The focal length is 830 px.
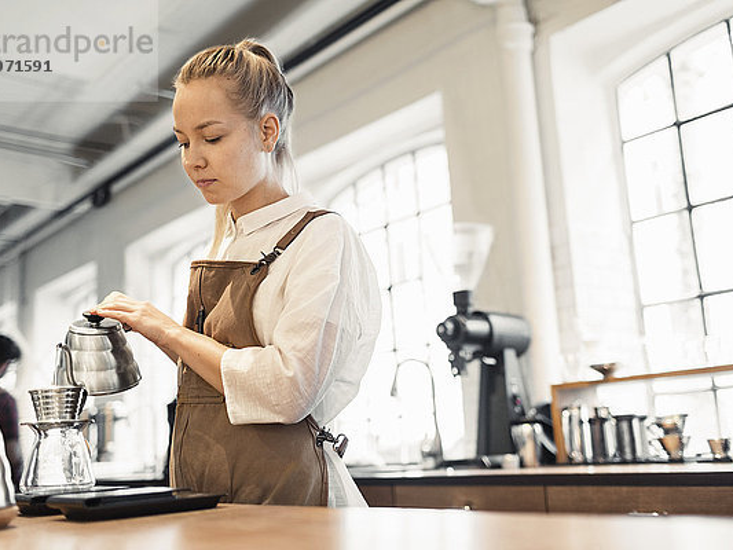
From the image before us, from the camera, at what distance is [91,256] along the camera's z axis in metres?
6.72

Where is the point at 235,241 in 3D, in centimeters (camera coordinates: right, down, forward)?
(-24, -6, 152)

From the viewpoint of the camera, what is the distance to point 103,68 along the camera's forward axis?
5.51m

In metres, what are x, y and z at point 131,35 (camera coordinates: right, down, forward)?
(-1.49, -1.52, 5.24)

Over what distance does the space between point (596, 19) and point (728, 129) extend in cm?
78

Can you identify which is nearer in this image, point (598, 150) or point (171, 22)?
point (598, 150)

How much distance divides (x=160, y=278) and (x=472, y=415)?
3.66 meters

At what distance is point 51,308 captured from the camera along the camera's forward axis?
644 centimetres

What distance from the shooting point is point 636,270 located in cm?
377

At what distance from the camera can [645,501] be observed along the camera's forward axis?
7.44 ft

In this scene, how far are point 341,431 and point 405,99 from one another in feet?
6.56

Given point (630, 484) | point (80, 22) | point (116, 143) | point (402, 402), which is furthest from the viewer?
point (116, 143)

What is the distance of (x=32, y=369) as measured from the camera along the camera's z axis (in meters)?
6.25

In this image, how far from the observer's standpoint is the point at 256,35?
520 cm

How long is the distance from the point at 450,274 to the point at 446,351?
427mm

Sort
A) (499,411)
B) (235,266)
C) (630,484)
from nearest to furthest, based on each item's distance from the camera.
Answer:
(235,266) < (630,484) < (499,411)

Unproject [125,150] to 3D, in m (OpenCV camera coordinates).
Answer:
(-1.89, -0.98, 6.52)

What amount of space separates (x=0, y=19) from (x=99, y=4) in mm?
599

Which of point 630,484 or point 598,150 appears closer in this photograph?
point 630,484

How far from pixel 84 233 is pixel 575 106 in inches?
168

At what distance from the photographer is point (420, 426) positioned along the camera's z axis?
3.57 m

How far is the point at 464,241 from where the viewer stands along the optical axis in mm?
4283

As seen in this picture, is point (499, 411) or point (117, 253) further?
point (117, 253)
